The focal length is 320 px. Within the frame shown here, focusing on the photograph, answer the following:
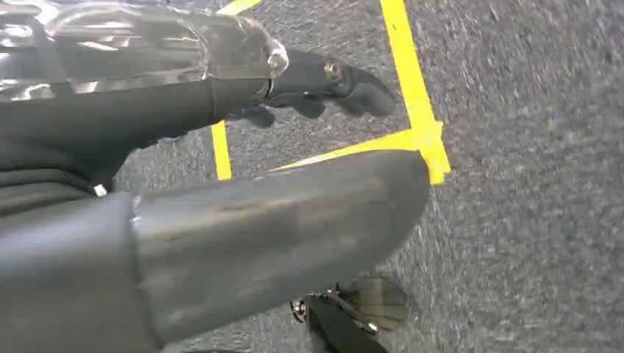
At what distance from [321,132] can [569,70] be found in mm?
449

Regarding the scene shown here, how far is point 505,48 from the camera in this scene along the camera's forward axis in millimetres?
563

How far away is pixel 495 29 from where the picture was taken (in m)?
0.57

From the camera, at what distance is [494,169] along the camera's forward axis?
54.7cm

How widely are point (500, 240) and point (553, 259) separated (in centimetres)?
7.9

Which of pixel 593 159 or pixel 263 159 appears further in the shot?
pixel 263 159

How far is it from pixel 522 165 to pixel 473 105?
13.3cm

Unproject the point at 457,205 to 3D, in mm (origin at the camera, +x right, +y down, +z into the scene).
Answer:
(250, 49, 561)

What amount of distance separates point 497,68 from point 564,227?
29.5 cm

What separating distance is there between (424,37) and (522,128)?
0.25m

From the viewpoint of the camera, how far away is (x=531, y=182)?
0.52m

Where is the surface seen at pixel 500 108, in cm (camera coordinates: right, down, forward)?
(32.5, -12.4, 55.4)

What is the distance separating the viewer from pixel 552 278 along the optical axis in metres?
0.50

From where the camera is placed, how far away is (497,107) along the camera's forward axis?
55.6cm

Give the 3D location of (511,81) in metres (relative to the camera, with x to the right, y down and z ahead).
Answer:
(0.345, -0.172, 0.553)

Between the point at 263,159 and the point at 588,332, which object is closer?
the point at 588,332

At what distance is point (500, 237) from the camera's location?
0.53 metres

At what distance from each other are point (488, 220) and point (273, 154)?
1.471ft

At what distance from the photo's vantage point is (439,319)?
1.800 ft

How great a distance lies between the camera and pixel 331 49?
2.227 ft
